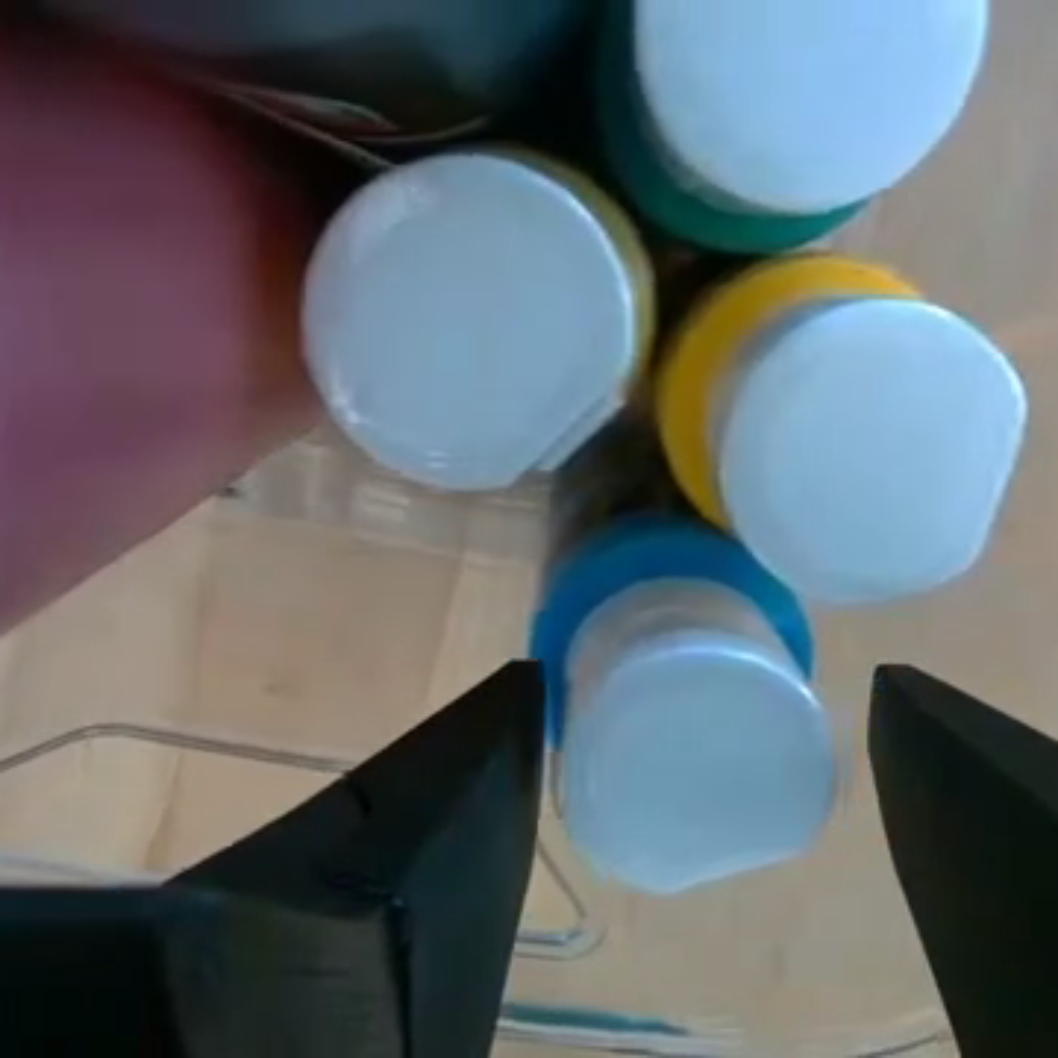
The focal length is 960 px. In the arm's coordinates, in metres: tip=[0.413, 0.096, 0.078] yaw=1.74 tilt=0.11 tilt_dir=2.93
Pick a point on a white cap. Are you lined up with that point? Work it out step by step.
White cap: at (800, 89)
Where the gripper would land: (705, 704)
Offset right in the picture ≈ 0.004 m
Offset up in the picture ≈ 0.060 m
Picture right, in the arm's axes = (cos(yaw), sin(yaw)) = (cos(1.74), sin(1.74)) = (-0.168, 0.986)
Picture up, in the arm's axes = (-sin(yaw), cos(yaw)) = (-0.986, -0.168)
Move = offset right · picture right + offset up · picture up = 0.004 · (-0.168, 0.986) + 0.060 · (-0.986, -0.168) = (-0.060, -0.006) m
New position = tip + move = (0.413, 0.096) + (-0.060, -0.006) = (0.353, 0.090) m
Distance to move = √((-0.060)² + (-0.006)²) = 0.060 m
Lined up (within 0.02 m)? 0.060 ≥ 0.02, so no
